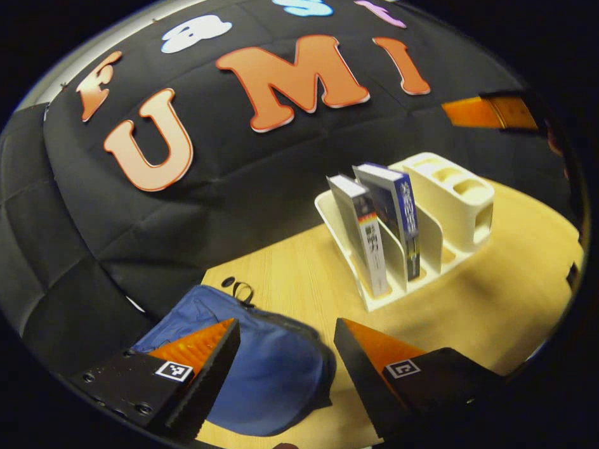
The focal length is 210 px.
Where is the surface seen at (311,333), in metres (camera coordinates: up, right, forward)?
(-0.227, 0.026, 0.324)

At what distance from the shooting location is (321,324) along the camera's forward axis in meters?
0.374

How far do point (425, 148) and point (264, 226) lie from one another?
2.202ft

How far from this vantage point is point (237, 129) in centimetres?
48.8

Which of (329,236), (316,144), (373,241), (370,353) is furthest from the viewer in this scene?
(329,236)

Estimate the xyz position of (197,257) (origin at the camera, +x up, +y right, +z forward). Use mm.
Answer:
(-151, -405, 725)

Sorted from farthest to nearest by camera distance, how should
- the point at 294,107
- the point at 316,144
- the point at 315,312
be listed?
1. the point at 316,144
2. the point at 294,107
3. the point at 315,312

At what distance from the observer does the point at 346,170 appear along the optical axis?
2.036ft

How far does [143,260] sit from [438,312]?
0.929 metres

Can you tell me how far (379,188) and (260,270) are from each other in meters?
0.473

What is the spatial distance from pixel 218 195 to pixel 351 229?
1.357ft

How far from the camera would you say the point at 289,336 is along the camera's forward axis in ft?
1.009

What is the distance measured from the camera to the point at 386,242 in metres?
0.371

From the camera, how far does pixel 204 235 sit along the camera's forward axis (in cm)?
67.3

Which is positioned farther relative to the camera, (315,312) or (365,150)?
(365,150)

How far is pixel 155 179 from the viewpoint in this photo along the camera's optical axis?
1.654 feet

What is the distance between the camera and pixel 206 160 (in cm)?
51.8

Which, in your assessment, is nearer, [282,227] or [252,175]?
[252,175]

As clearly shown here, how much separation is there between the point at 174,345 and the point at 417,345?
1.159ft

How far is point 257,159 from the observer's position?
55.1 centimetres

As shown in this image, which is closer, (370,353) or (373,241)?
(370,353)

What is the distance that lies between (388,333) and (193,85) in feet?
2.658

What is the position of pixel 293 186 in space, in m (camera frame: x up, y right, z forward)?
(0.134, -0.018, 0.623)
